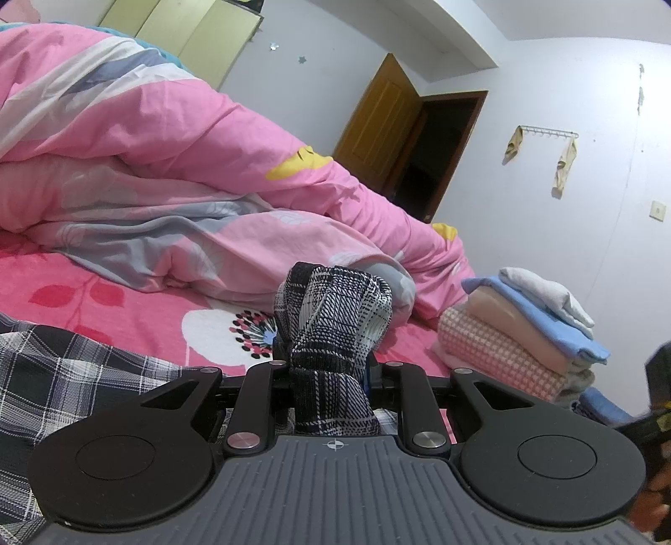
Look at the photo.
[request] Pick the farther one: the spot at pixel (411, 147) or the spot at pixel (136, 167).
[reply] the spot at pixel (411, 147)
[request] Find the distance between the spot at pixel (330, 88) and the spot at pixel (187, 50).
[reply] 1.25 m
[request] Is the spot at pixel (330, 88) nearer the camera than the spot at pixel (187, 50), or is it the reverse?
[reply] the spot at pixel (187, 50)
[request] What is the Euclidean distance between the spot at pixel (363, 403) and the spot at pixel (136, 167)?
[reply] 0.37 m
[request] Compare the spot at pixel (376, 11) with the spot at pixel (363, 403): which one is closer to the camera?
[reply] the spot at pixel (363, 403)
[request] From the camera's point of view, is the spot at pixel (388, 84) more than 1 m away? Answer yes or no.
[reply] yes
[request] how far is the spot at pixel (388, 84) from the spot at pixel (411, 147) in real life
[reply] 0.67 m
